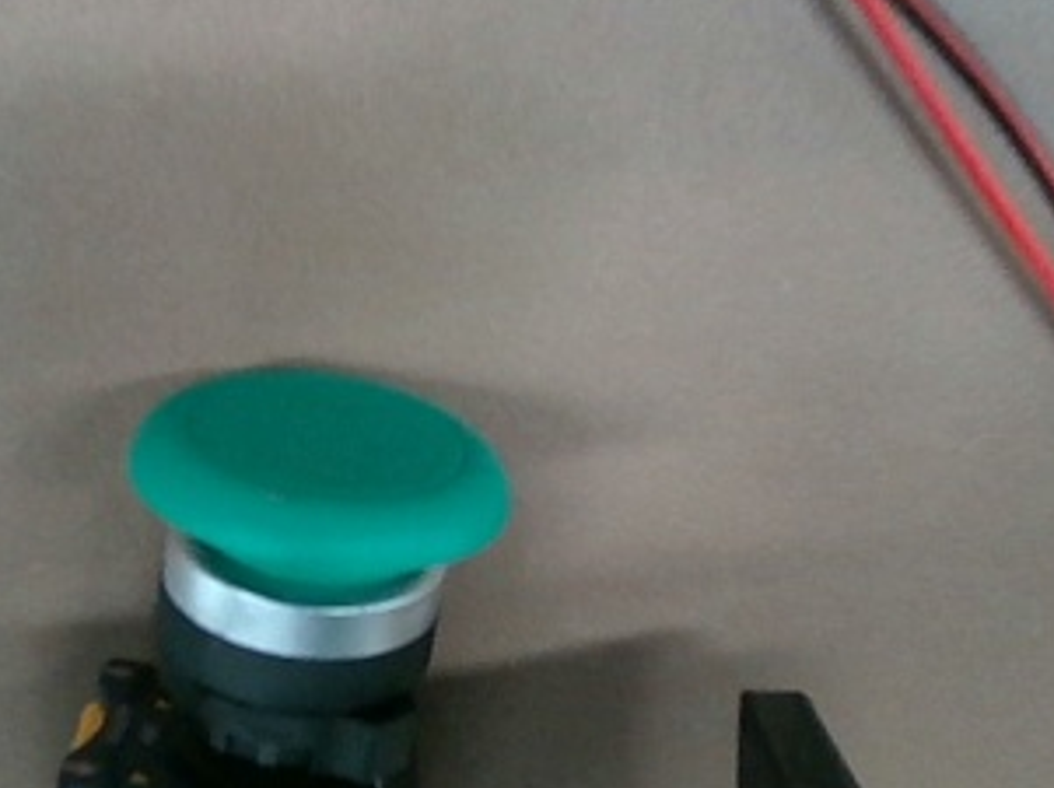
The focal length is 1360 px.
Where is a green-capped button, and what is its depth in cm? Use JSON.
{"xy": [323, 481], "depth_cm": 13.3}
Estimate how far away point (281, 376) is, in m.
0.153
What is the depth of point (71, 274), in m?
0.152
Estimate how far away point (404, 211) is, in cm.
15.3
